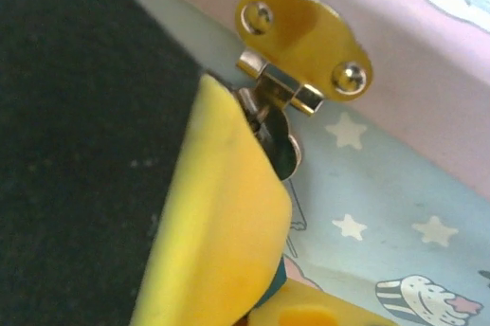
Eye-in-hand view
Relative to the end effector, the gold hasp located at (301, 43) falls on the right.
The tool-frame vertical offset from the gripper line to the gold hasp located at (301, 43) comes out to 2.3 in up.
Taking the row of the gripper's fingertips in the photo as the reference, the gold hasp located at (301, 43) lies above it.
